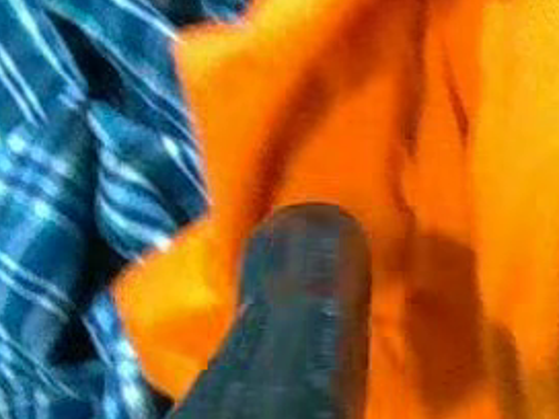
Pixel <280, 341> is less than 0.03 m from camera, true?
no
How far off is pixel <233, 136> from whoever took this picture, in m? Roughly is fine.
~0.12 m
how about pixel <401, 249>, is it farther than 0.05 m from the camera
yes
